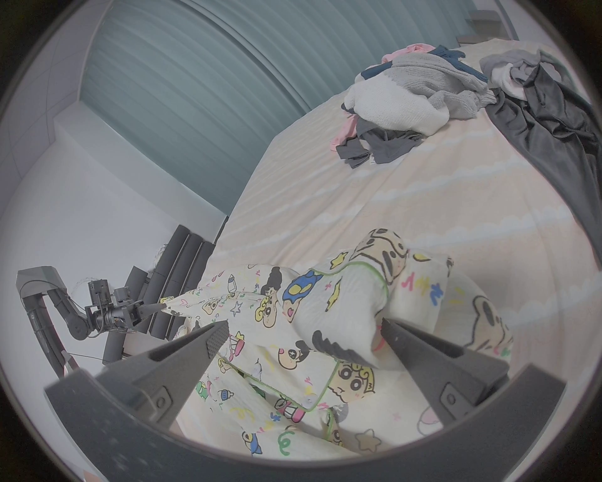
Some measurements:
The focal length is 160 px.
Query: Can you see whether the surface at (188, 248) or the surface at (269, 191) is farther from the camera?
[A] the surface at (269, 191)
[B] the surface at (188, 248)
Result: B
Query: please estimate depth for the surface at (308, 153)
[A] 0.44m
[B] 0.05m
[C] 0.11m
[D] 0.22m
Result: A
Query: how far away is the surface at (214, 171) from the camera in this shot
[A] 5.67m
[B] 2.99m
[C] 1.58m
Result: C
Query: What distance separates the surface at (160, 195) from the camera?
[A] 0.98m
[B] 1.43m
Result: B
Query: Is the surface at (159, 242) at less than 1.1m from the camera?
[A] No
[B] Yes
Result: A
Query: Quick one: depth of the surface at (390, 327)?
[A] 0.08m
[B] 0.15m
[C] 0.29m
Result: A
